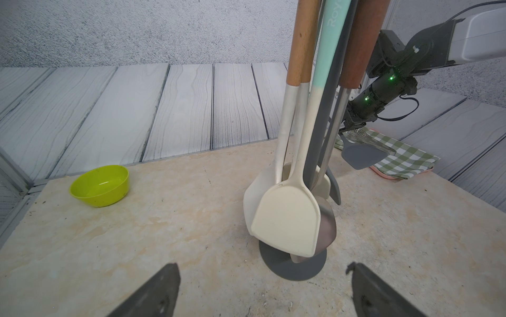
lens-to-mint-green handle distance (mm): 162
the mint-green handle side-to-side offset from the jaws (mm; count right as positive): 60
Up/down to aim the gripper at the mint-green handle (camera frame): up
